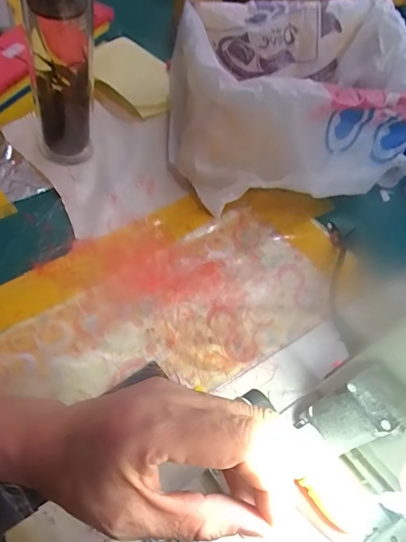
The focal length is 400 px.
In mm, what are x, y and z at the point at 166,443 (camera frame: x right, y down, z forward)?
(-15, 73, 160)

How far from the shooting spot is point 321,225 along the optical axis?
1.844 ft

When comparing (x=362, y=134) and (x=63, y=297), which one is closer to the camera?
(x=63, y=297)

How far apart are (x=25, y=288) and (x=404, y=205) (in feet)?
1.76

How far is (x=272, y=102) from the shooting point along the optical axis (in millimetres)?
441

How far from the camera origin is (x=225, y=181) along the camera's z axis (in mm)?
499

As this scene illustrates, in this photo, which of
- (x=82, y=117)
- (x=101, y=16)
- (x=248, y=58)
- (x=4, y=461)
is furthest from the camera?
(x=101, y=16)

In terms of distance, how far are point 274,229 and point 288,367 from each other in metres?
0.19

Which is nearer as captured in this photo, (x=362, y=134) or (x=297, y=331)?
(x=297, y=331)

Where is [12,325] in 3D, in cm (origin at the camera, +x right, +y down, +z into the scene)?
(-18.6, 5.2, 37.0)

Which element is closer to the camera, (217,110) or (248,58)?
(217,110)

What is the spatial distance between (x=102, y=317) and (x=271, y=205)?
28.7cm

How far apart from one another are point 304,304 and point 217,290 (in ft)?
0.34

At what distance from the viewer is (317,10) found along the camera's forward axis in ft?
2.06

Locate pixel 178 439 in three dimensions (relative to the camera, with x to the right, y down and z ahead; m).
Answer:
(-0.010, 0.071, 0.161)

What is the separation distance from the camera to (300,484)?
0.18m

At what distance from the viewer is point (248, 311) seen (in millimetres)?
439

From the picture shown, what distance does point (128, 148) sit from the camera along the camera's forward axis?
56.8cm

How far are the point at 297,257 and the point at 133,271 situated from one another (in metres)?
0.20

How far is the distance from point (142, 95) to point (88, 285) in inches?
16.88

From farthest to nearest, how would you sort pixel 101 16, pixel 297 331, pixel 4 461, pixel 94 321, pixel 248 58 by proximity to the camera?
1. pixel 101 16
2. pixel 248 58
3. pixel 297 331
4. pixel 94 321
5. pixel 4 461

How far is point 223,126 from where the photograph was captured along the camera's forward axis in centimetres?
46.7

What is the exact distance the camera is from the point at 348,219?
0.59 metres
